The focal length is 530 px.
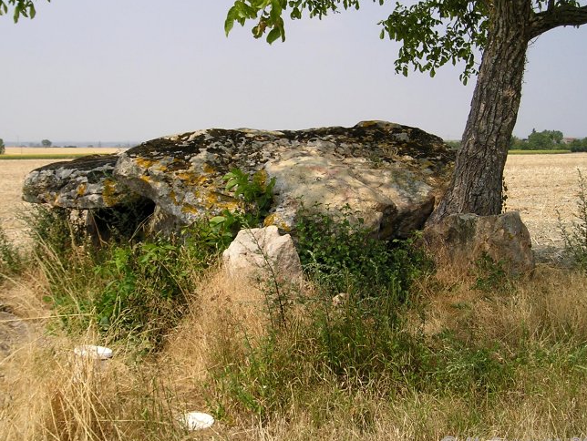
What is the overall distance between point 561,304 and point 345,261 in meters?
1.94

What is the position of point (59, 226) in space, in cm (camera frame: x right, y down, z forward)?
(-315, 8, 710)

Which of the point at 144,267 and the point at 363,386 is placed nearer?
the point at 363,386

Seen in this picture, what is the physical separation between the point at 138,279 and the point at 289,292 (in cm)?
172

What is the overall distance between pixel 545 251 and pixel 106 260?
6.16 metres

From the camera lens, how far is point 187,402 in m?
3.68

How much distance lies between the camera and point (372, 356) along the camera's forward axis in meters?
3.85

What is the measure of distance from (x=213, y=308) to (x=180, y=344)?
0.43 meters

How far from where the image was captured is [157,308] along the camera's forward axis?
495 centimetres

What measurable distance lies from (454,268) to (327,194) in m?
1.62

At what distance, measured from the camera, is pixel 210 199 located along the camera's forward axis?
6196mm

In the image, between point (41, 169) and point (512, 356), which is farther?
point (41, 169)

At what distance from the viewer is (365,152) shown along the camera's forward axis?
7.73m

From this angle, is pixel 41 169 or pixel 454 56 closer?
pixel 41 169

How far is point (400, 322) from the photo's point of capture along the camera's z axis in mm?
4138

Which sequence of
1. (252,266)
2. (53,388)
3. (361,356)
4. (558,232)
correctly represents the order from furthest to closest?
(558,232) → (252,266) → (361,356) → (53,388)

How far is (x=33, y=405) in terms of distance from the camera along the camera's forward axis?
3091mm

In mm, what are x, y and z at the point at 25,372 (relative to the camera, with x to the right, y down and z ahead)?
(-1709, 969, 3386)

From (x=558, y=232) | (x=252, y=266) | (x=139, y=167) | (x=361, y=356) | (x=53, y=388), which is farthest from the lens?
(x=558, y=232)

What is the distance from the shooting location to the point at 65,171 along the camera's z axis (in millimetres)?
7524

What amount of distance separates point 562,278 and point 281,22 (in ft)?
13.3

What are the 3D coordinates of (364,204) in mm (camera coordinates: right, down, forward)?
(792, -180, 5995)

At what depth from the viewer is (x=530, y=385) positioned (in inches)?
139
